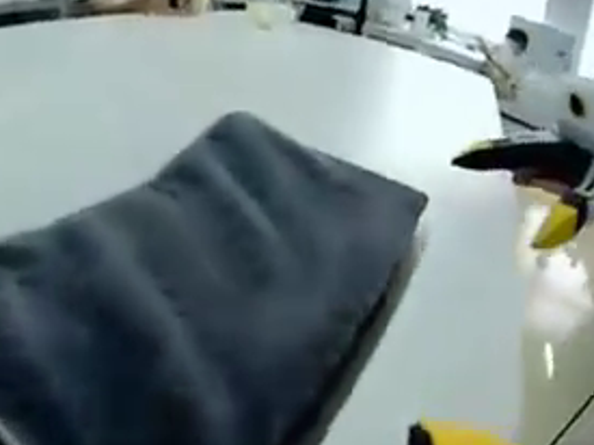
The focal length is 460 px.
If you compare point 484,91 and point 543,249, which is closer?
point 543,249

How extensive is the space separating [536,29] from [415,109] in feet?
17.020

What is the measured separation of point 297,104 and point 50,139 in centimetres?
36.3

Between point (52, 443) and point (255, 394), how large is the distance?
0.250ft

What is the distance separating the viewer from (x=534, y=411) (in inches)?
8.98

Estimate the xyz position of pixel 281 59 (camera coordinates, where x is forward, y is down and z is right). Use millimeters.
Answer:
(961, -359, -24)

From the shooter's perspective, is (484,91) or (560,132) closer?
(560,132)

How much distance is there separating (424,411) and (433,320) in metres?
0.078

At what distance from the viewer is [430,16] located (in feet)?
11.598

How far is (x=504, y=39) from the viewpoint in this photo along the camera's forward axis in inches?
184.30

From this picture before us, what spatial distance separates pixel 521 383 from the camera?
24.7 cm

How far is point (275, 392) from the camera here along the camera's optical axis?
0.166 meters

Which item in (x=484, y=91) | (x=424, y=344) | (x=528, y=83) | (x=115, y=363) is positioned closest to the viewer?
(x=115, y=363)

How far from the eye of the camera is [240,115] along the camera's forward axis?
1.203ft

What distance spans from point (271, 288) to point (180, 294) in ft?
0.153

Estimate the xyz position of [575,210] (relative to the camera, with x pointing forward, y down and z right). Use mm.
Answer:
(313, -9, 226)

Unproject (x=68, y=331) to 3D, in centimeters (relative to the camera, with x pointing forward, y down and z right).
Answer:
(16.2, 4.5, -9.0)

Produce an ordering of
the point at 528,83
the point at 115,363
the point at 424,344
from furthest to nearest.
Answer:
the point at 528,83 → the point at 424,344 → the point at 115,363

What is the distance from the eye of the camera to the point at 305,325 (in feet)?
0.676

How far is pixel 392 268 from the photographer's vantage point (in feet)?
0.889

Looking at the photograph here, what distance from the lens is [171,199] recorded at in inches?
10.80

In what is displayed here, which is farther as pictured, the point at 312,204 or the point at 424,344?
the point at 312,204

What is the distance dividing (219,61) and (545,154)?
0.614m
